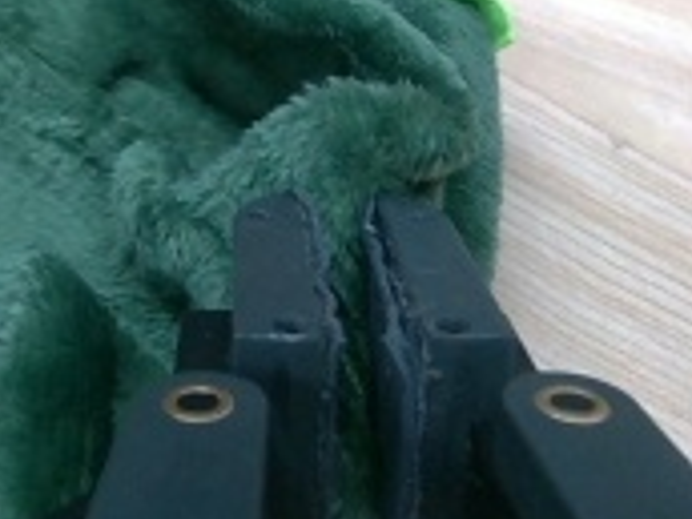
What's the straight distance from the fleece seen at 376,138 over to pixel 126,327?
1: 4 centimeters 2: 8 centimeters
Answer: 1
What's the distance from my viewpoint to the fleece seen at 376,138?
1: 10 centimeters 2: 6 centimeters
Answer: 1
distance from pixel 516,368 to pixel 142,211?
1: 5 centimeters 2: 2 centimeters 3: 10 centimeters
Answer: 1
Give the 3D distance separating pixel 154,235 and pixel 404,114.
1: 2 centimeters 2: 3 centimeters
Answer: 2
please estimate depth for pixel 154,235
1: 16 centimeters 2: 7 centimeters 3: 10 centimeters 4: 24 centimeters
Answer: 3
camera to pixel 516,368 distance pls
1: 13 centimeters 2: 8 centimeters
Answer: 2
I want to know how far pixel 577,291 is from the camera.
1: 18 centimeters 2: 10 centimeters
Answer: 1
